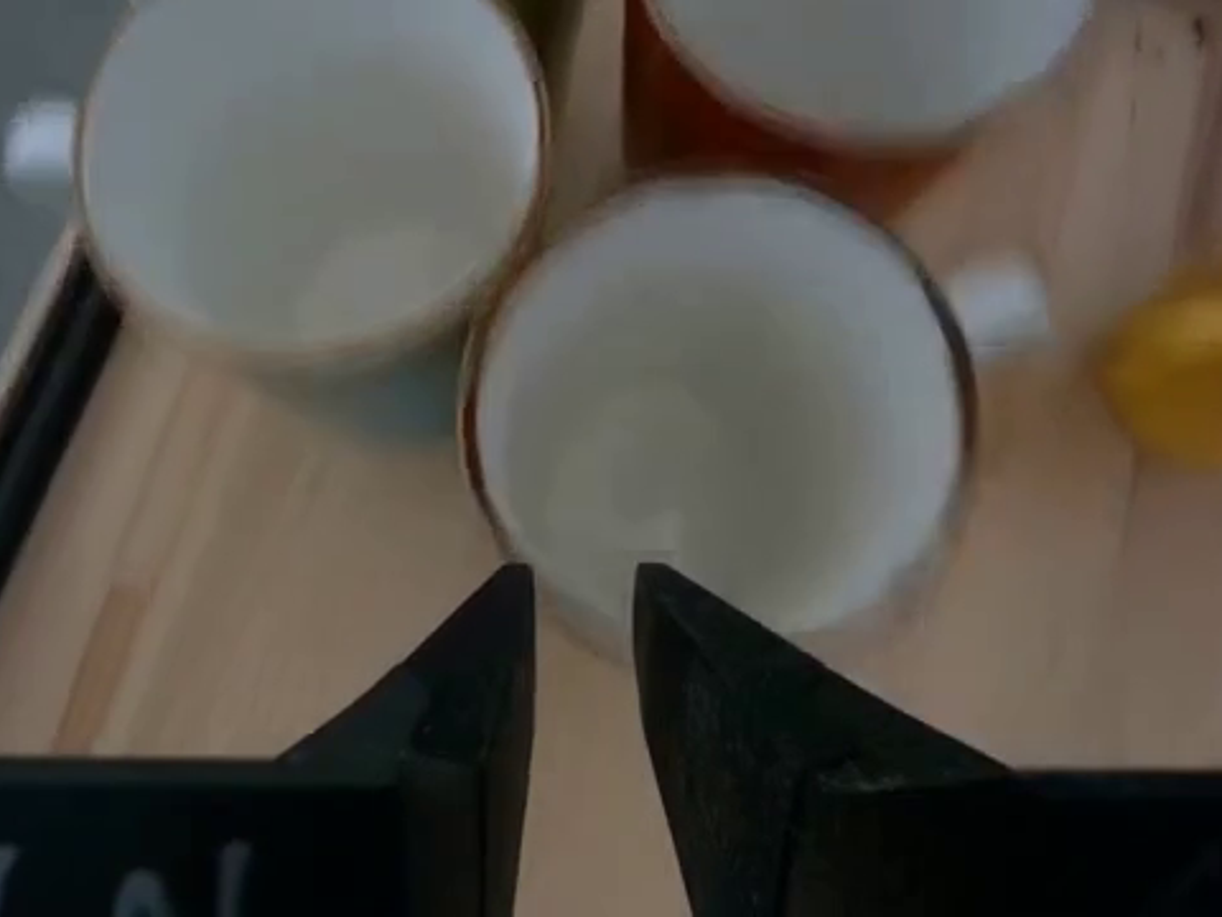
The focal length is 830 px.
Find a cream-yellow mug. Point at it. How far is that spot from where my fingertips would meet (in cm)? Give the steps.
Where the fingertips would meet: at (599, 611), depth ~ 11.0 cm
Cream-yellow mug: at (721, 411), depth ~ 15.2 cm
Ahead = object depth - fingertip depth = 15.2 - 11.0 = 4.2 cm
Right of the fingertips ~ 2.7 cm
Down from the fingertips ~ -2.9 cm
Distance = sqrt(ahead**2 + right**2 + down**2) = sqrt(4.2**2 + 2.7**2 + (-2.9)**2) = 5.8 cm
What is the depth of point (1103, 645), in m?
0.295
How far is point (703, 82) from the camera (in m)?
0.165
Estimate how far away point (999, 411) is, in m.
0.311
